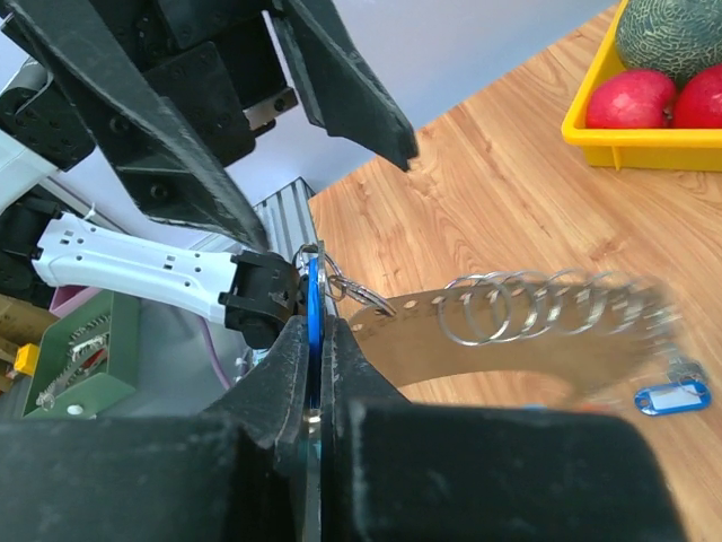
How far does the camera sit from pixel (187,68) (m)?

0.186 m

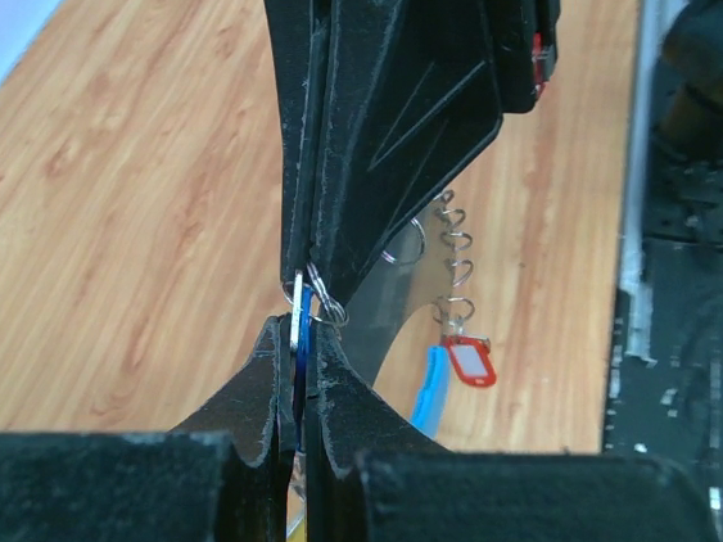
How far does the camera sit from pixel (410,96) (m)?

0.152 m

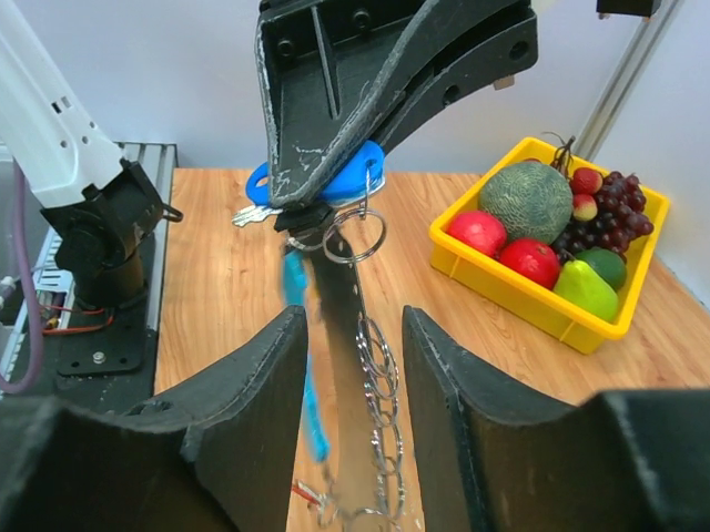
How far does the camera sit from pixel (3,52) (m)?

0.328 m

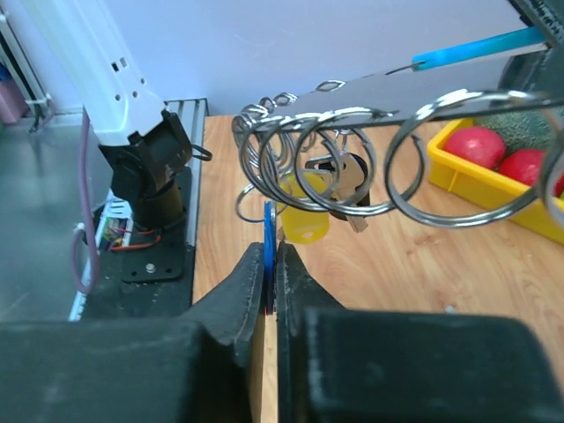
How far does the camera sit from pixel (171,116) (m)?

0.397 m

